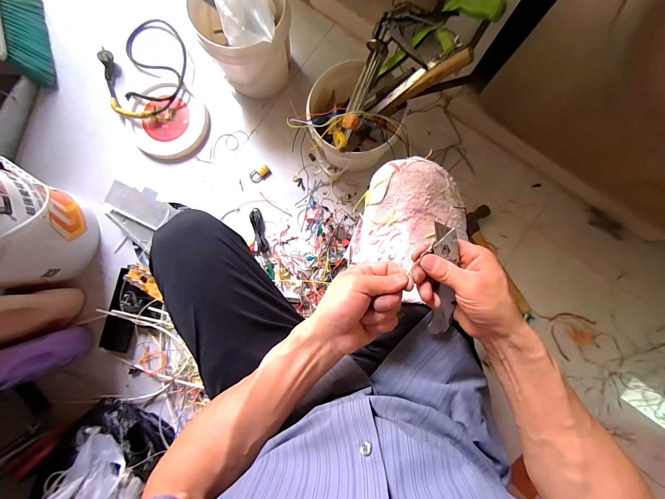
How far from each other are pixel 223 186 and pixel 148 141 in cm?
25.4

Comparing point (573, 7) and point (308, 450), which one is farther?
point (573, 7)

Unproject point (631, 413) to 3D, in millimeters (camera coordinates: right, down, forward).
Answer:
(781, 428, 751)

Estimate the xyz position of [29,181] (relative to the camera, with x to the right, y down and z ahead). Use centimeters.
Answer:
(-69.5, -15.7, 66.1)

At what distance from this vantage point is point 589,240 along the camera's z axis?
0.800 metres

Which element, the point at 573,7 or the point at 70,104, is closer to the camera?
the point at 573,7

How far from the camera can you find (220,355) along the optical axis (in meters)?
0.400

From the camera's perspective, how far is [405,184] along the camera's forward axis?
42.3 centimetres

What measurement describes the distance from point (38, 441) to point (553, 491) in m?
1.028

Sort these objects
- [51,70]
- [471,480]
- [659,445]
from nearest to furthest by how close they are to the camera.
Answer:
[471,480]
[659,445]
[51,70]

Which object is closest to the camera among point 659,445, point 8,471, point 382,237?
point 382,237

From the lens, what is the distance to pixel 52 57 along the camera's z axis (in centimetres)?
87.4

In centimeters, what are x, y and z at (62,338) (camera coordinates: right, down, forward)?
(-68.1, 22.4, 72.6)

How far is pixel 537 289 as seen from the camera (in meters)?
0.790

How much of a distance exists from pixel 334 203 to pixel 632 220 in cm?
77.1

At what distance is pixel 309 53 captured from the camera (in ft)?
2.834

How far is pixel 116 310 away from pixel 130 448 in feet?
1.088

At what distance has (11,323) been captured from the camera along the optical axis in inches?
25.39

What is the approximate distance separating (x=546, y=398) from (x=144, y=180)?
3.149 ft

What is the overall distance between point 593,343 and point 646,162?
474 mm

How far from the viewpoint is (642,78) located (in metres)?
0.432

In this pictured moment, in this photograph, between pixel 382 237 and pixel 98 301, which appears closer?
pixel 382 237

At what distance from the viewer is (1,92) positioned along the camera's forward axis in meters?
0.769
